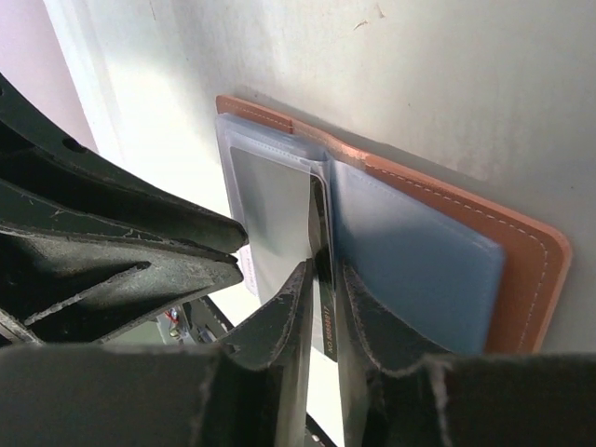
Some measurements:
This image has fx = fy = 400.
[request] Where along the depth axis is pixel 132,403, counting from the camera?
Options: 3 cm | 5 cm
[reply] 3 cm
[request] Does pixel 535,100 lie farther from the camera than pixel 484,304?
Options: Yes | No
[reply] No
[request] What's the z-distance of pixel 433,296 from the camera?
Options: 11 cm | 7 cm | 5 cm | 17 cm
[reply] 11 cm
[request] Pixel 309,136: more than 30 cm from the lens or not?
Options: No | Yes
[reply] No
